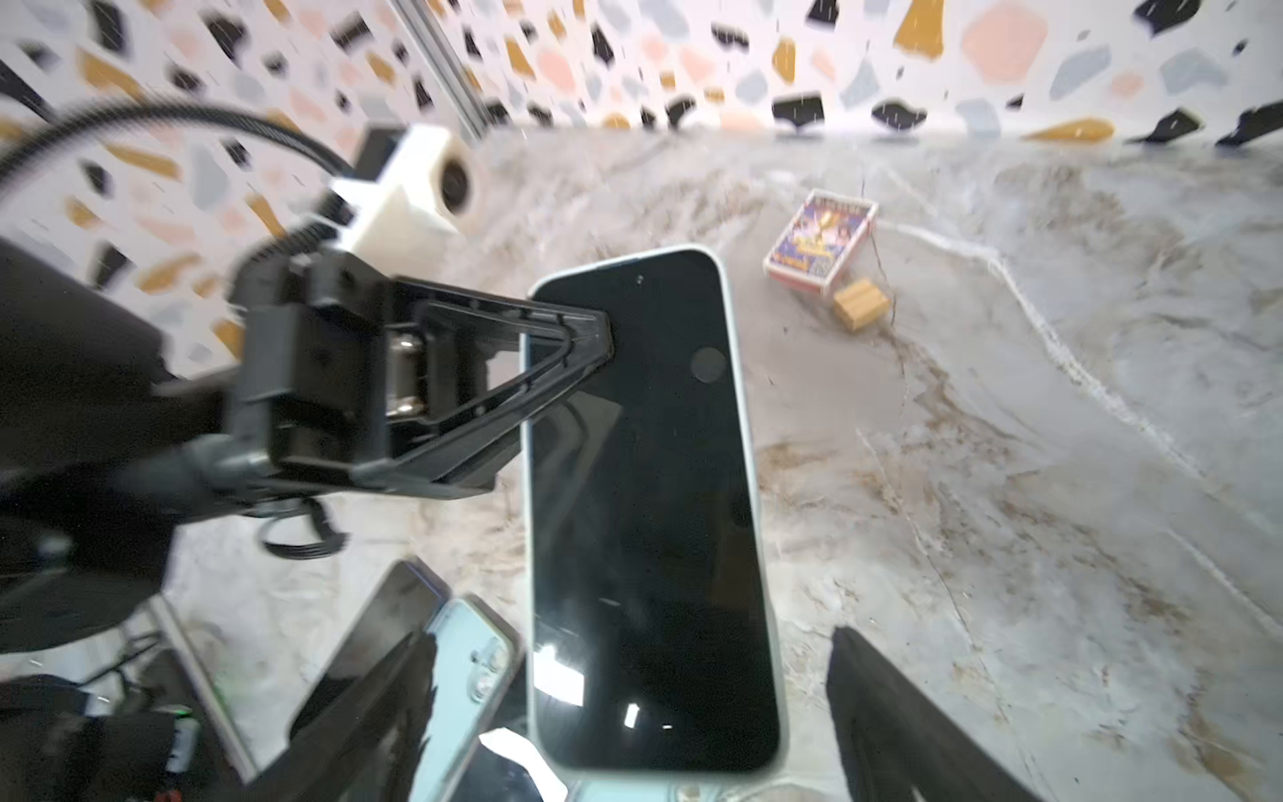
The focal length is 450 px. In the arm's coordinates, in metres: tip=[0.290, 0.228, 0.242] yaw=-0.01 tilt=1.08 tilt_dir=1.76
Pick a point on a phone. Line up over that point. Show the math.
Phone: at (657, 686)
Going straight down, the gripper lands at: (676, 667)
Gap right in the image ~ -0.007 m
Gap up in the image ~ -0.004 m
Image right, in the arm's axes = (cos(yaw), sin(yaw)) = (cos(-0.01), sin(-0.01)) = (1.000, -0.010)
Image up, in the arm's axes = (-sin(yaw), cos(yaw)) = (0.010, 1.000)
Move = gap right * image right + gap up * image up = -0.007 * (1.000, -0.010) + (-0.004) * (0.010, 1.000) = (-0.007, -0.004) m
New position = tip + move = (0.290, 0.228) + (-0.007, -0.004) = (0.283, 0.224) m
Length of the move = sqrt((-0.007)**2 + (-0.004)**2) = 0.008 m
Lined up to begin with (within 0.02 m)? 0.008 < 0.02, so yes
